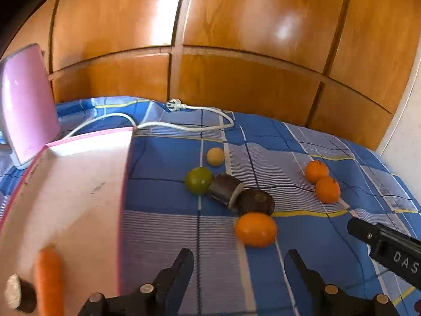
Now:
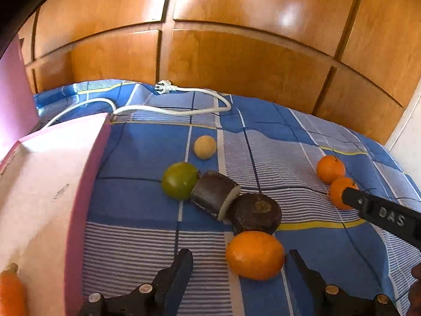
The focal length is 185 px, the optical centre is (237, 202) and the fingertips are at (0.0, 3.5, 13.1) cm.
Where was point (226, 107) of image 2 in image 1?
[229, 124]
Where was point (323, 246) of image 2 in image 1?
[309, 229]
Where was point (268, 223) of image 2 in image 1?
[265, 208]
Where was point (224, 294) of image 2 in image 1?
[234, 258]
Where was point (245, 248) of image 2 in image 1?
[248, 224]
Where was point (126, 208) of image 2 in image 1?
[156, 200]
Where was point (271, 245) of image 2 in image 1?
[267, 222]
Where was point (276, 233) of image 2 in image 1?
[272, 217]
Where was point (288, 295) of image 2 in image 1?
[281, 260]
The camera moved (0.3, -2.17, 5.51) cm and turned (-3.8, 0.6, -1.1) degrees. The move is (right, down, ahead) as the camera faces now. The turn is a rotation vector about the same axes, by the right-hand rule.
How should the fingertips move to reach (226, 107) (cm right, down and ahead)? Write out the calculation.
In image 1: (229, 124)
Lens distortion: too large to triangulate
Estimated depth: about 27.7 cm
Right of the camera: about -1.9 cm
Down from the camera: about -15.7 cm
From the fingertips = (right, down, depth) - fingertips = (-1.9, -15.7, 27.7) - (0.0, 3.5, 13.1) = (-1.9, -19.2, 14.6) cm
Between the fingers? no
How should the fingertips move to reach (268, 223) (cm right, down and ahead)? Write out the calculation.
In image 1: (265, 208)
Lens distortion: small
Corrected for the turn = (265, 208) rotated by (3.8, -0.6, 1.1) degrees = (263, 196)
Parallax in y = 196 - 223 = -27 px
Pixels from centre = 196 - 202 = -6 px
Depth = (focal length * move down - pixels from centre * move ahead) / parallax = (185 * (-2.17) - (-6) * 5.51) / (-27) = (-401.45 - (-33.06)) / (-27) = -368.39 / (-27) = 13.6 cm
Right of the camera = (x - centre x) * depth / focal length = (268 - 237) * 13.6 / 185 = 2.3 cm
Down from the camera = (y - centre y) * depth / focal length = (223 - 202) * 13.6 / 185 = 1.5 cm
From the fingertips = (right, down, depth) - fingertips = (2.3, 1.5, 13.6) - (0.0, 3.5, 13.1) = (2.3, -2.0, 0.5) cm
Between the fingers? maybe
